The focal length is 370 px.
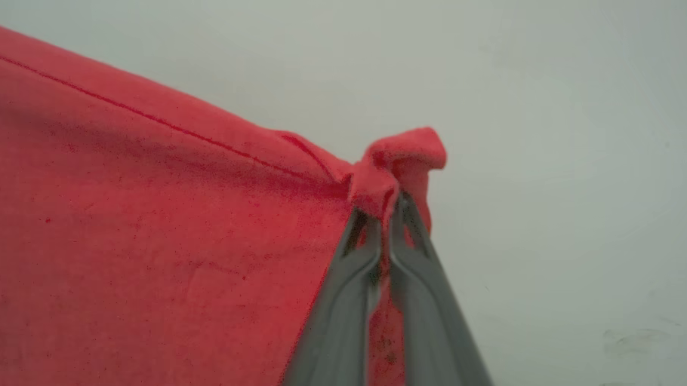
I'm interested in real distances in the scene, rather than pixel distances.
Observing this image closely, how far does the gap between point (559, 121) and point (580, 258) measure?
187 mm

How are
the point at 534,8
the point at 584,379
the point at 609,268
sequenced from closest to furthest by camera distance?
1. the point at 534,8
2. the point at 609,268
3. the point at 584,379

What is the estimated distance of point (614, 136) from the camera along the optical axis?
0.387 m

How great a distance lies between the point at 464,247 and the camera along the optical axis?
501 mm

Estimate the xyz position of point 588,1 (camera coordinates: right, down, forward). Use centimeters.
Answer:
(26.0, -20.5, 35.9)

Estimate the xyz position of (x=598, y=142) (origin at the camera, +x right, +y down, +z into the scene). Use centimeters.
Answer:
(29.2, -5.7, 39.5)

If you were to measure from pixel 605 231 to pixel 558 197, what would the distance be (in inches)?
2.98

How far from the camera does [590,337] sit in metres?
0.497

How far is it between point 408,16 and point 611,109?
25.2cm

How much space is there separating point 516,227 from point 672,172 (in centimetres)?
18.4

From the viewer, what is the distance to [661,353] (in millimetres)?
471

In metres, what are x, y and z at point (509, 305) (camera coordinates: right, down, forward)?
(0.239, 0.164, 0.518)

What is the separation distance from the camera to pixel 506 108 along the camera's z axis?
0.415m

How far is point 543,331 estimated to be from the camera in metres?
0.517

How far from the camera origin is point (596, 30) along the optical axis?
36.4cm

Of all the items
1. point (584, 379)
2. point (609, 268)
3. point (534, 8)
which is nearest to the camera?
point (534, 8)

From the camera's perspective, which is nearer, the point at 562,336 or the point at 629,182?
the point at 629,182

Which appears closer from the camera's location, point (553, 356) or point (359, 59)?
point (359, 59)

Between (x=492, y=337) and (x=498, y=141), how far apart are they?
309 mm

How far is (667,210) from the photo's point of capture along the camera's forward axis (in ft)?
1.301

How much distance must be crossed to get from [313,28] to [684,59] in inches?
16.34

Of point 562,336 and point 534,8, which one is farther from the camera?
point 562,336

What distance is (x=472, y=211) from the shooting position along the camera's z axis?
477 mm
